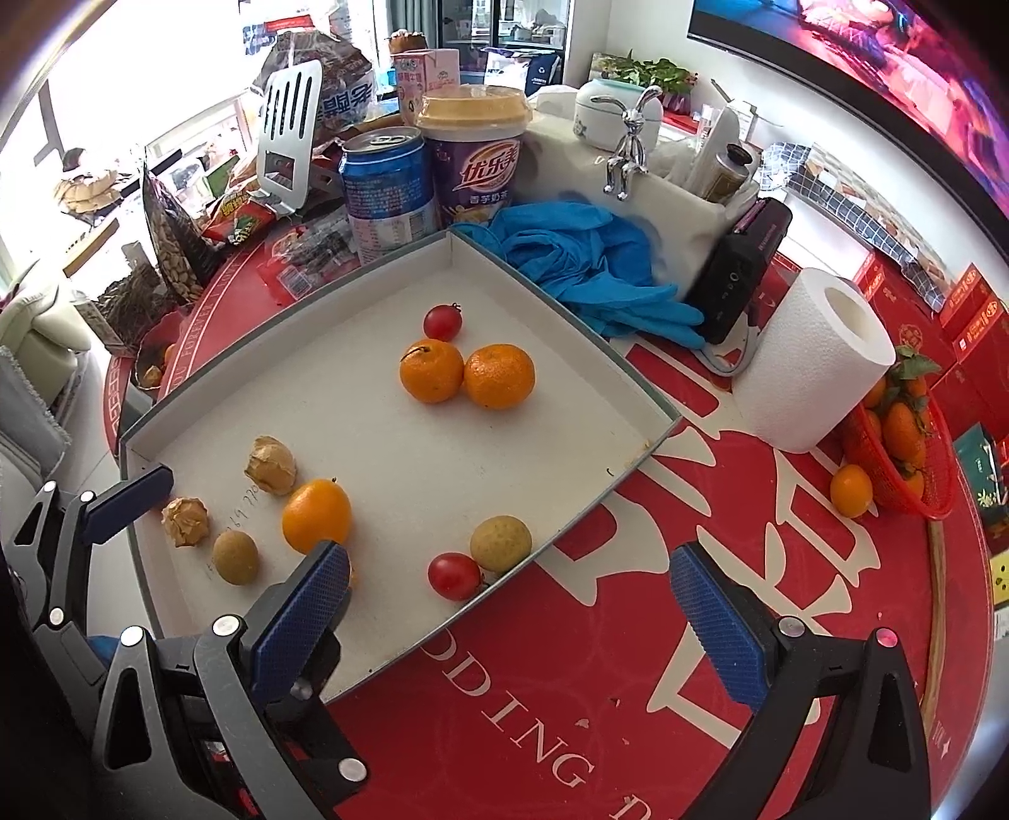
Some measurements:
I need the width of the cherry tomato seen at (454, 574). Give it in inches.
1
